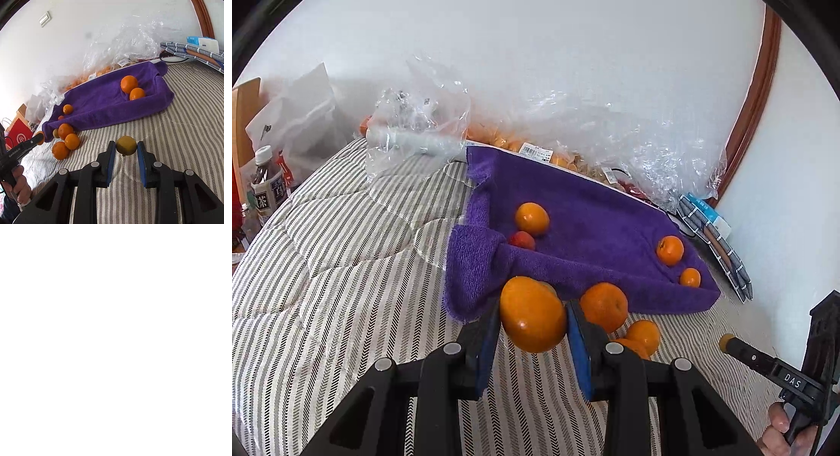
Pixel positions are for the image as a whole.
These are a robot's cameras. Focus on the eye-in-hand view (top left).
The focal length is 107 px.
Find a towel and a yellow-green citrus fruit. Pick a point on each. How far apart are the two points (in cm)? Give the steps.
Towel: pixel (103, 100), depth ≈ 27.9 cm
Yellow-green citrus fruit: pixel (126, 145), depth ≈ 11.5 cm
Gap across the image ≈ 9.8 cm
Depth gap = 27.9 - 11.5 = 16.4 cm
Distance = √(gap across the image² + depth gap²) = √(9.8² + 16.4²) = 19.1 cm
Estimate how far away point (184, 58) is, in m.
0.273
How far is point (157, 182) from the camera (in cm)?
6.1
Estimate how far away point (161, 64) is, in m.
0.285
